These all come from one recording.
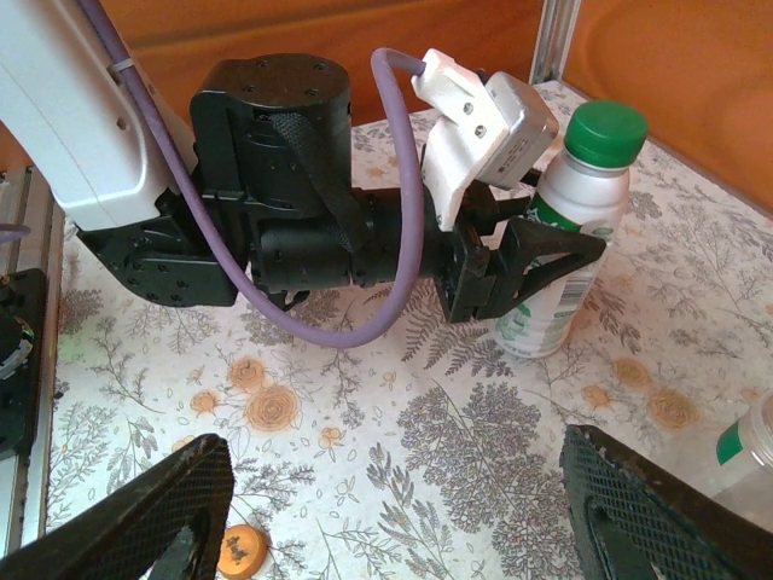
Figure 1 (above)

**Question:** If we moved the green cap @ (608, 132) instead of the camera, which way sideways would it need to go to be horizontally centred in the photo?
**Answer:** left

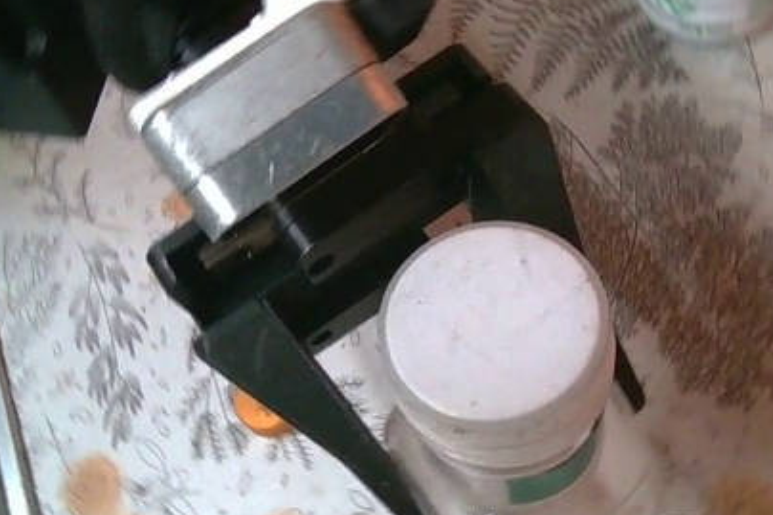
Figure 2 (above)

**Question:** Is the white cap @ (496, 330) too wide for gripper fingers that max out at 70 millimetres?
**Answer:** no

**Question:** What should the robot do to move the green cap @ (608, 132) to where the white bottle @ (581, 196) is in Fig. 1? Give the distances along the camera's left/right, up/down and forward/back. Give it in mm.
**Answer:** left by 5 / down by 29 / forward by 23

